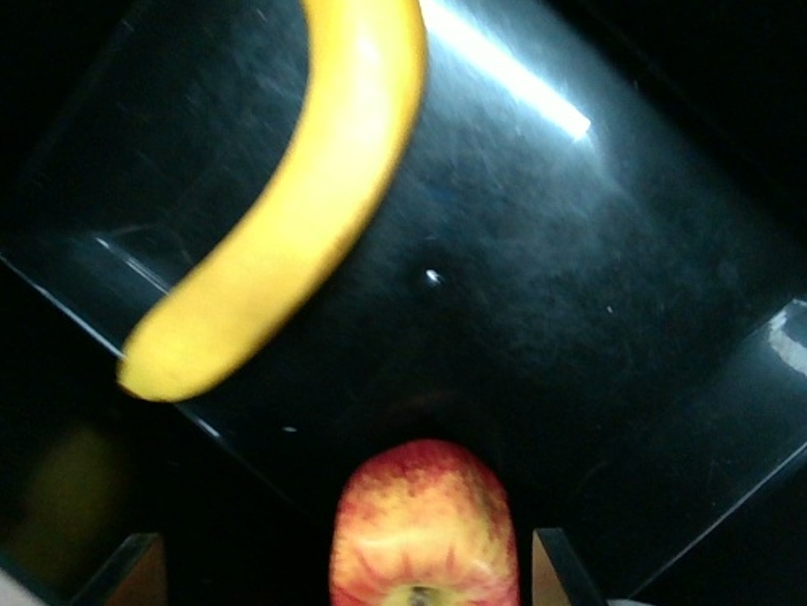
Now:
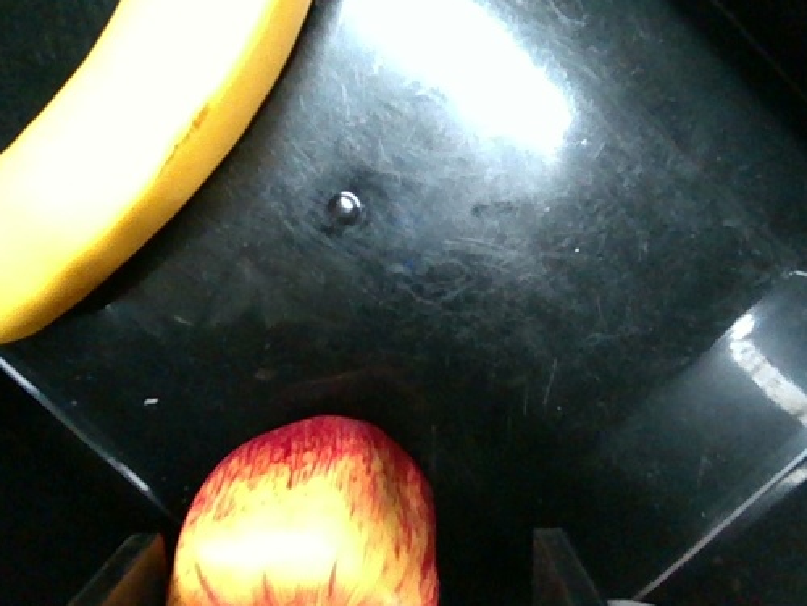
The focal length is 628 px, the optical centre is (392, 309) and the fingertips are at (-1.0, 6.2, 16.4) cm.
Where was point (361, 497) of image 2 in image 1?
[463, 501]
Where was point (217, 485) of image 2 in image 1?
[357, 494]
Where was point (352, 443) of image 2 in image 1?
[450, 461]
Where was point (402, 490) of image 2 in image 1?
[489, 494]
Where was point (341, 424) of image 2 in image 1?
[439, 446]
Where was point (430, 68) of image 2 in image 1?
[494, 180]
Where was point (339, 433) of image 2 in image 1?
[440, 454]
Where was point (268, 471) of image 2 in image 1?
[393, 483]
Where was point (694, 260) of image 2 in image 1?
[700, 313]
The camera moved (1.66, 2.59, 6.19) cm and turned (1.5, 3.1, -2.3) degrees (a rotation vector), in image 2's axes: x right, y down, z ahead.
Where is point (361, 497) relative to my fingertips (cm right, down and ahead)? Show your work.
Match in image 1: (463, 501)
Lens distortion: small
Without the rotation = (463, 501) rotated by (-1.5, -3.1, 2.3) degrees = (421, 520)
Parallax in x = 421 − 361 = 60 px
Pixels from centre = 421 − 392 = 29 px
Depth = (focal length × move right − pixels from centre × move ahead) ÷ parallax = (628 × 1.66 − 29 × 6.19) ÷ 60 = (1042.48 − 179.51) ÷ 60 = 862.97 ÷ 60 = 14.4 cm
Right of the camera = (x − centre x) × depth ÷ focal length = (361 − 392) × 14.4 ÷ 628 = -0.7 cm
Down from the camera = (y − centre y) × depth ÷ focal length = (497 − 309) × 14.4 ÷ 628 = 4.3 cm
Offset = (right, down, depth) − fingertips = (-0.7, 4.3, 14.4) − (-1.0, 6.2, 16.4) = (0.3, -1.9, -2.0) cm
Would the fingertips close on that exact spot? no
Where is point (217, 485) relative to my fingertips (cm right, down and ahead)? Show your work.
Match in image 1: (357, 494)
Lens distortion: small
Without the rotation = (357, 494) rotated by (-1.5, -3.1, 2.3) degrees = (315, 511)
Parallax in x = 315 − 217 = 98 px
Pixels from centre = 315 − 392 = -77 px
Depth = (focal length × move right − pixels from centre × move ahead) ÷ parallax = (628 × 1.66 − (-77) × 6.19) ÷ 98 = (1042.48 − (-476.63)) ÷ 98 = 1519.11 ÷ 98 = 15.5 cm
Right of the camera = (x − centre x) × depth ÷ focal length = (217 − 392) × 15.5 ÷ 628 = -4.3 cm
Down from the camera = (y − centre y) × depth ÷ focal length = (485 − 309) × 15.5 ÷ 628 = 4.3 cm
Offset = (right, down, depth) − fingertips = (-4.3, 4.3, 15.5) − (-1.0, 6.2, 16.4) = (-3.3, -1.9, -0.9) cm
Would the fingertips close on that exact spot? no
